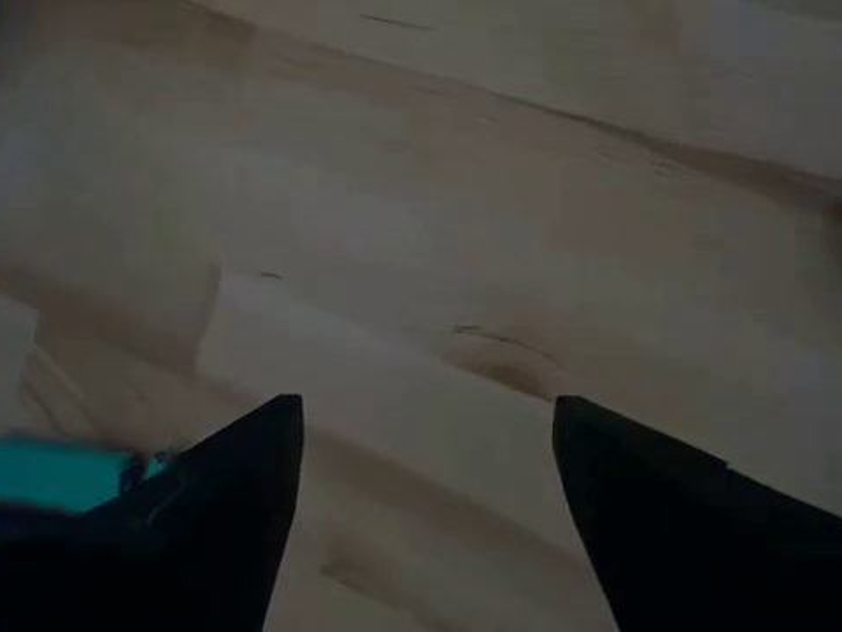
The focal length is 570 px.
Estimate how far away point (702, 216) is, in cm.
17.8
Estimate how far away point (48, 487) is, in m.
0.23
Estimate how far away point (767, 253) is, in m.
0.17
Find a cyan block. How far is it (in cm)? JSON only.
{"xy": [49, 473], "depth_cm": 22.9}
